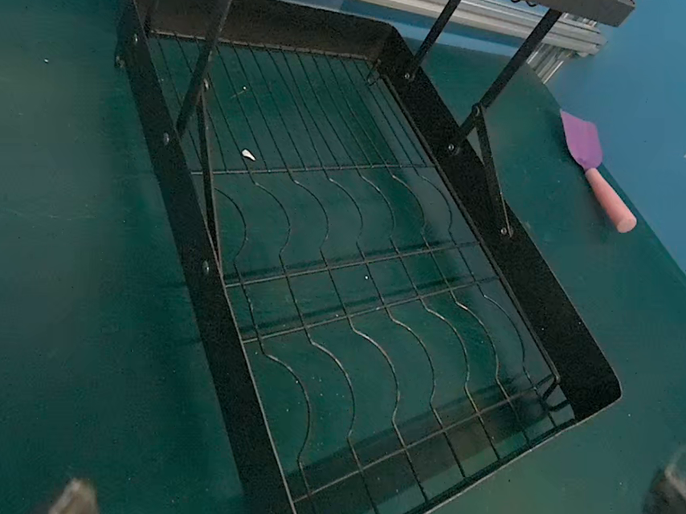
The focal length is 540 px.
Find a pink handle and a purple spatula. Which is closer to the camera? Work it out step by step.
Pink handle: pixel (619, 214), depth ≈ 66.3 cm
Purple spatula: pixel (582, 134), depth ≈ 75.3 cm
Depths: 66.3 < 75.3
Answer: pink handle
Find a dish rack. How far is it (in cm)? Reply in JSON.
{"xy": [406, 355], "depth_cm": 40.9}
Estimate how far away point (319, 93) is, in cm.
54.0
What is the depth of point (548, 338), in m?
0.445
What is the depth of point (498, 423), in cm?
41.2
